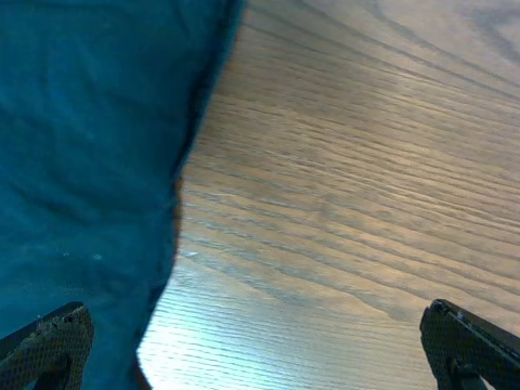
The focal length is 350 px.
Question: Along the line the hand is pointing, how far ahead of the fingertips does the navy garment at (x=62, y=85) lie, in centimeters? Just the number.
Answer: 12.1

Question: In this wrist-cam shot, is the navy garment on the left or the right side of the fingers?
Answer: left

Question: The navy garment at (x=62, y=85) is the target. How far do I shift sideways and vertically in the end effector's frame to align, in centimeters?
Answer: 10.4 left; 4.3 up

